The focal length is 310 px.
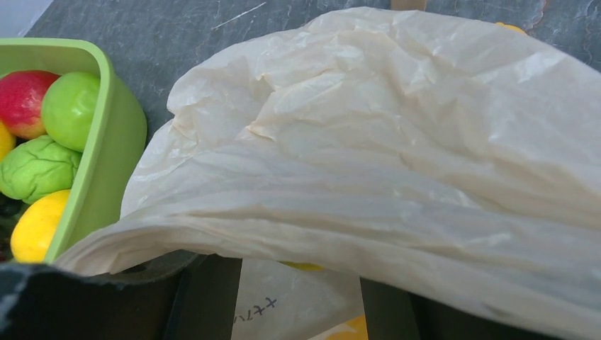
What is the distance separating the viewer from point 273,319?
0.218 metres

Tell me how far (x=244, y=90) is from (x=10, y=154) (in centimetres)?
24.6

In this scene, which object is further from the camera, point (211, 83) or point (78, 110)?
point (78, 110)

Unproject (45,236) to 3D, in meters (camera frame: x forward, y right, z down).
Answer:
(0.242, -0.207, 0.052)

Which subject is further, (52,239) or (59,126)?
(59,126)

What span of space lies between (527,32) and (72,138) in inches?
15.91

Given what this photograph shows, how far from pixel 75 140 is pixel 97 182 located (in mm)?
60

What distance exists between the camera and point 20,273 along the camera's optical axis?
0.033m

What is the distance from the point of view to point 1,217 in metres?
0.334

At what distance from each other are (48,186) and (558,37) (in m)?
0.457

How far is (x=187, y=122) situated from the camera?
198mm

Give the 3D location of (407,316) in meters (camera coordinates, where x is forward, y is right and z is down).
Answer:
(0.068, 0.023, 0.032)

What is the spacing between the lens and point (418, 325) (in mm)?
61

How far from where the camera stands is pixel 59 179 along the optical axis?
0.916ft

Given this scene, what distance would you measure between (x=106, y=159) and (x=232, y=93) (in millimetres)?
137

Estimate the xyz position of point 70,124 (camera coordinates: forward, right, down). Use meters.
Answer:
(0.266, -0.206, -0.041)

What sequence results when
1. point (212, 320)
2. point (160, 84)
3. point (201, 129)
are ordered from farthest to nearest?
point (160, 84)
point (201, 129)
point (212, 320)

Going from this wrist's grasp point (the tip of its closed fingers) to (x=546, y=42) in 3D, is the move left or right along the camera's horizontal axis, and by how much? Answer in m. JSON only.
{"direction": "right", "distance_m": 0.201}

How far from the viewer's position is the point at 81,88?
0.893ft

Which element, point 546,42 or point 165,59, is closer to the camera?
point 546,42

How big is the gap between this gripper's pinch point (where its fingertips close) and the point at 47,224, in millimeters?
229

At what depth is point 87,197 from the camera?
235 millimetres

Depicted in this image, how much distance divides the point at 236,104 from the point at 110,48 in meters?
0.301

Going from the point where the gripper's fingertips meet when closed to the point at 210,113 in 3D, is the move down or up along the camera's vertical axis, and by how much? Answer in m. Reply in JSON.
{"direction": "up", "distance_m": 0.055}

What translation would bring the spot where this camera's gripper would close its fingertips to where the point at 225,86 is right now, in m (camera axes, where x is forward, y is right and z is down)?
(0.047, -0.050, -0.073)

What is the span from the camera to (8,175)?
0.266m

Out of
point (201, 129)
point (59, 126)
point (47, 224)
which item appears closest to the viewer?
point (201, 129)
